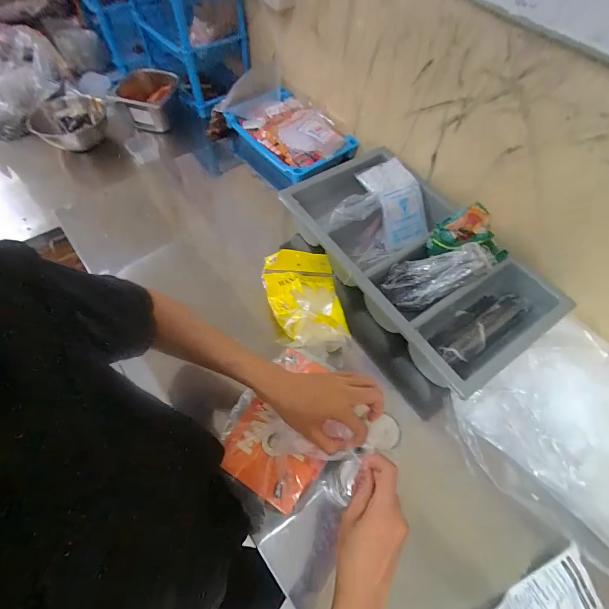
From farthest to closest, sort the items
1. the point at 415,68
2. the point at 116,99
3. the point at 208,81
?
the point at 208,81 > the point at 116,99 > the point at 415,68

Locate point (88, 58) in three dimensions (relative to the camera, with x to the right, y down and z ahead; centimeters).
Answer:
(-66.4, -75.5, 102.5)

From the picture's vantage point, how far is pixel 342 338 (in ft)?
1.866

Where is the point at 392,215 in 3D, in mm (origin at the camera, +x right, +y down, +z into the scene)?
(181, -184, 688)

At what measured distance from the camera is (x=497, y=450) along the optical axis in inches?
20.81

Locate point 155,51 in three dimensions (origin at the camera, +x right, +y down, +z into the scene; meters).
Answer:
(-0.429, -0.728, 0.959)

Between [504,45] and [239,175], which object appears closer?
[504,45]

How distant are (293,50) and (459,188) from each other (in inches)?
21.13

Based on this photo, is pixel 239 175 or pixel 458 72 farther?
pixel 239 175

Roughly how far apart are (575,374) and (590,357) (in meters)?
0.035

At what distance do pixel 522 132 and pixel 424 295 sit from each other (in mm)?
299

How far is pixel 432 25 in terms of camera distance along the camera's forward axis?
54.5 cm

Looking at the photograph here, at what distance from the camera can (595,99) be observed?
443mm

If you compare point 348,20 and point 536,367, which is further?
point 348,20

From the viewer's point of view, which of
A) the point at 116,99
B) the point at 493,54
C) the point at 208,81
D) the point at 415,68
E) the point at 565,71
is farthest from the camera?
the point at 208,81

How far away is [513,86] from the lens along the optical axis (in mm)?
509

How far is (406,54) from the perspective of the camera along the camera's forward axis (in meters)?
0.638

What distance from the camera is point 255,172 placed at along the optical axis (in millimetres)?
906

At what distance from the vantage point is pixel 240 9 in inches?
29.03

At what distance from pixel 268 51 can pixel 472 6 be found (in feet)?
2.065

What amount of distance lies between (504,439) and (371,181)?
527 mm

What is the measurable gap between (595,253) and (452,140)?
31.6 cm

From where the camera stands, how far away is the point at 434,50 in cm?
57.4
